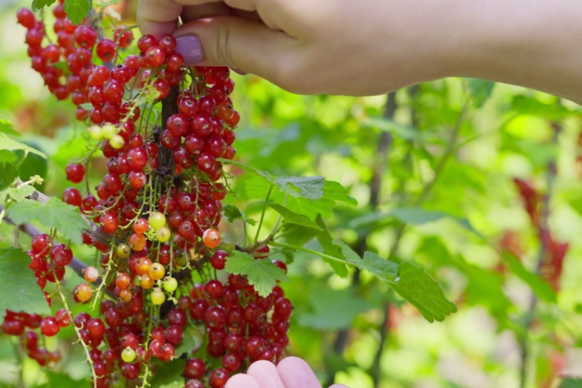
what is distance of the red currant cluster near (x=148, y=209) to the camera
Answer in centimetres. Number only.
Answer:
43.4
what is distance of point (x=134, y=172) to the camera
Answer in centimetres. Number only.
Answer:
40.9
what is distance of point (x=452, y=6) to the camera
Answer in centimetres. Number only.
Answer:
41.3
what is distance of point (x=231, y=31) to the camera
Answer in centimetres. Number only.
Answer:
42.3
